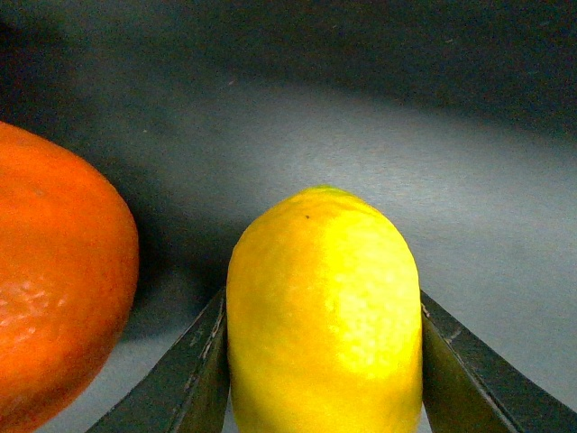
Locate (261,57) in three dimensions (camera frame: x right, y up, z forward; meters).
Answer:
(-0.011, 0.063, 0.138)

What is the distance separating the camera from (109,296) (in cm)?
8.5

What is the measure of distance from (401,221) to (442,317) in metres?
0.058

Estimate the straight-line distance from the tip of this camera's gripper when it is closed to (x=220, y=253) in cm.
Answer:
4.8

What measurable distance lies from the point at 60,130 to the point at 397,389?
145mm

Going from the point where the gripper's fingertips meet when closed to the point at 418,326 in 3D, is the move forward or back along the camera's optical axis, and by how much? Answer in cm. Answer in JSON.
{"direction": "back", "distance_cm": 2.2}

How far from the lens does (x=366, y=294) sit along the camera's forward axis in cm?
7.2

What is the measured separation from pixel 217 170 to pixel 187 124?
0.022 m

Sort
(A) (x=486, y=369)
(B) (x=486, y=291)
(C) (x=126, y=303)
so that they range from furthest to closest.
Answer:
(B) (x=486, y=291) > (C) (x=126, y=303) > (A) (x=486, y=369)

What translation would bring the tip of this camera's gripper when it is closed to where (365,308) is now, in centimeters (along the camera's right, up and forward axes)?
(0.7, 0.5, -2.9)

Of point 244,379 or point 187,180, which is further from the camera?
point 187,180

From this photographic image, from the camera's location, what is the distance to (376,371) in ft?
0.231

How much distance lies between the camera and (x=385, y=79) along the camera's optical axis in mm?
137

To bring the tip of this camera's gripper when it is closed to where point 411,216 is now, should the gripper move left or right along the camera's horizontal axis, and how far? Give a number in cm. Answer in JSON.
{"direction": "right", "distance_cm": 3.8}

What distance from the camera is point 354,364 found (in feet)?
0.228

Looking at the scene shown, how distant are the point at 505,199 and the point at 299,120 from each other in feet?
0.274

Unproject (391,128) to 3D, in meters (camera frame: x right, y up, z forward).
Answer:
(0.039, 0.035, 0.136)

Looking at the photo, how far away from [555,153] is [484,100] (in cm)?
3.4

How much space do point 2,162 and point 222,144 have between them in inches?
2.81

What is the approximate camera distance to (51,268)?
7.2cm

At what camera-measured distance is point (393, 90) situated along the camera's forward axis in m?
0.137

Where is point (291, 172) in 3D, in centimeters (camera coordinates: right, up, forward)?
(0.1, 1.8, 13.5)

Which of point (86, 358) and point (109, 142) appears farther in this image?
point (109, 142)

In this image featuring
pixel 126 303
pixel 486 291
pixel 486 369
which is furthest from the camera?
pixel 486 291

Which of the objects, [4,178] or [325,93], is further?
[325,93]

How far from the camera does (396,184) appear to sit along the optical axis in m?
0.136

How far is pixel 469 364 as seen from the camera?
0.226 feet
